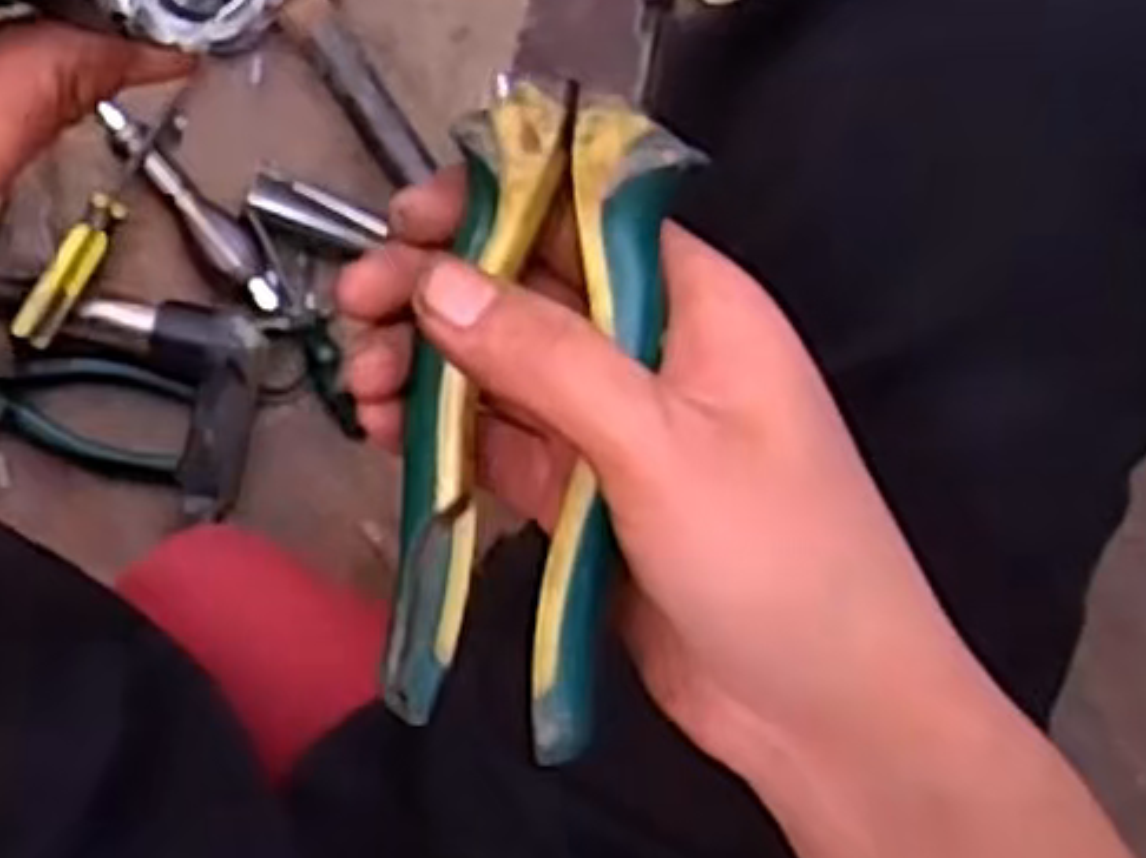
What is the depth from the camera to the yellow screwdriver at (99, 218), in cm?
77.1
